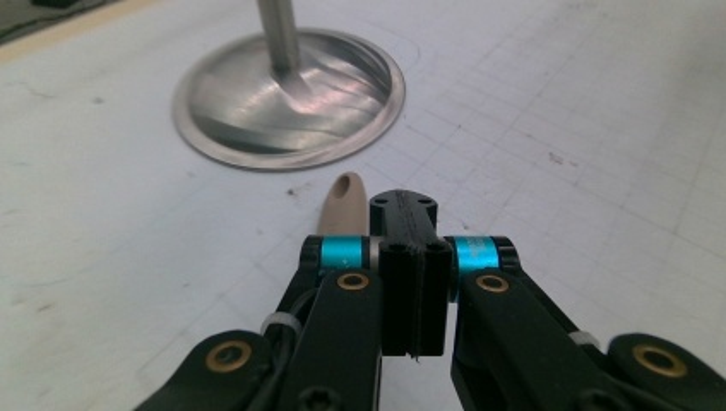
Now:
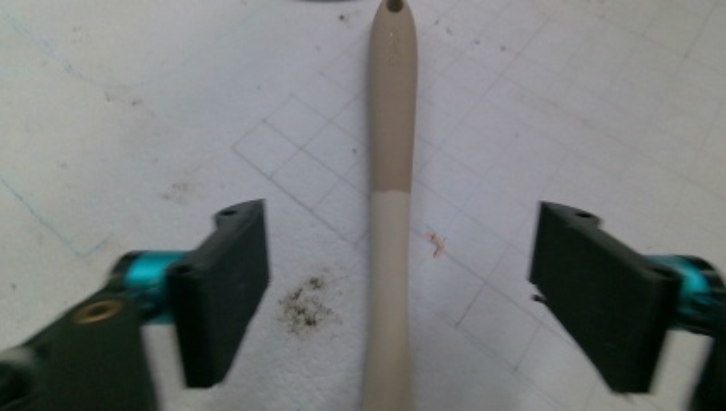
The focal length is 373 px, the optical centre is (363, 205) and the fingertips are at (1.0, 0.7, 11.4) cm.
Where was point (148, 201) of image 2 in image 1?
out of view
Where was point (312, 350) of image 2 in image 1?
out of view
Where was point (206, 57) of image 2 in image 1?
[138, 244]
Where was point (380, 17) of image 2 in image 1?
[330, 198]
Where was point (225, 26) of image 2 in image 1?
[166, 204]
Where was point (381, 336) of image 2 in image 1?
out of view
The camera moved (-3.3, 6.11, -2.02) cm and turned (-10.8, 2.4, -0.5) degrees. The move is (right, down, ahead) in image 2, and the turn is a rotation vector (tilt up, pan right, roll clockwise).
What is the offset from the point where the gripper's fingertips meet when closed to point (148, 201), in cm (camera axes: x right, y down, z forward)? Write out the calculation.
In image 1: out of view, so can't triangulate
Depth: about 15.2 cm
Right of the camera = (x - centre x) * depth / focal length = (148 - 363) * 15.2 / 373 = -8.8 cm
Down from the camera = (y - centre y) * depth / focal length = (201 - 205) * 15.2 / 373 = -0.2 cm
Offset = (right, down, depth) - fingertips = (-8.8, -0.2, 15.2) - (1.0, 0.7, 11.4) = (-9.8, -0.9, 3.8) cm
If I closed now, would that point be between the fingertips? no
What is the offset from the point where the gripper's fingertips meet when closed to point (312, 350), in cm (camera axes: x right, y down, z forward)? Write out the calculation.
In image 1: out of view, so can't triangulate
Depth: about 12.9 cm
Right of the camera = (x - centre x) * depth / focal length = (312 - 363) * 12.9 / 373 = -1.8 cm
Down from the camera = (y - centre y) * depth / focal length = (350 - 205) * 12.9 / 373 = 5.0 cm
Offset = (right, down, depth) - fingertips = (-1.8, 5.0, 12.9) - (1.0, 0.7, 11.4) = (-2.8, 4.3, 1.5) cm
If I closed now, would that point be between the fingertips? no
